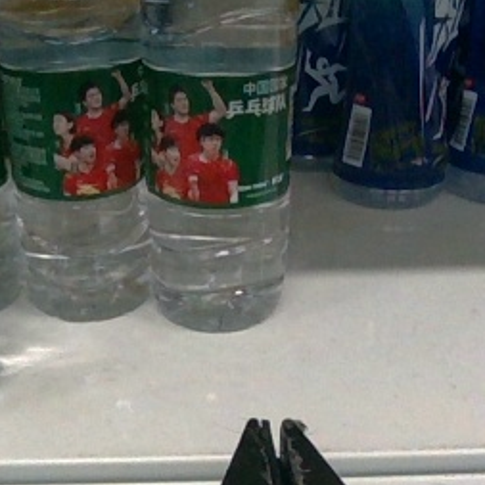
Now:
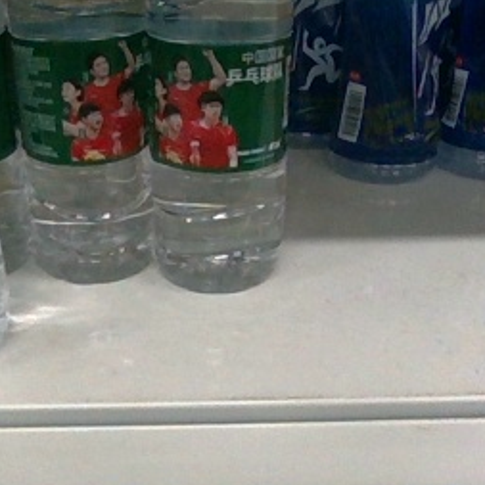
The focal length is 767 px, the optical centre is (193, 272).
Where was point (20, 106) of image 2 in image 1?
[9, 137]
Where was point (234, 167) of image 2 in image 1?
[235, 203]
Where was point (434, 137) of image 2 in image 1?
[442, 161]
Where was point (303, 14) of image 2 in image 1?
[306, 33]
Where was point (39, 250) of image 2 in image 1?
[31, 284]
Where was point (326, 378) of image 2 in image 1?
[333, 428]
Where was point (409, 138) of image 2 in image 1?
[416, 164]
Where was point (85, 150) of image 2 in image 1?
[78, 185]
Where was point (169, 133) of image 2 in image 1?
[166, 167]
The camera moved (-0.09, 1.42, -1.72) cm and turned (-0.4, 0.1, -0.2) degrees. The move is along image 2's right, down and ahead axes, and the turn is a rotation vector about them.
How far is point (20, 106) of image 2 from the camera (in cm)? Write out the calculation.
Same point in image 1: (9, 137)
Lens distortion: small
Corrected for the turn = (9, 137) rotated by (0.4, -0.1, 0.2) degrees = (8, 131)
Disparity in y = 131 − 106 = 25 px
Pixels from centre = 131 − 272 = -141 px
Depth = (focal length × move down − pixels from centre × move ahead) / disparity = (767 × 1.42 − (-141) × (-1.72)) / 25 = (1089.14 − 242.52) / 25 = 846.62 / 25 = 33.9 cm
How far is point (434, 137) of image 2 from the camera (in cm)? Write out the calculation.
Same point in image 1: (442, 161)
Lens distortion: small
Corrected for the turn = (442, 161) rotated by (0.4, -0.1, 0.2) degrees = (441, 156)
Disparity in y = 156 − 137 = 19 px
Pixels from centre = 156 − 272 = -116 px
Depth = (focal length × move down − pixels from centre × move ahead) / disparity = (767 × 1.42 − (-116) × (-1.72)) / 19 = (1089.14 − 199.52) / 19 = 889.62 / 19 = 46.8 cm
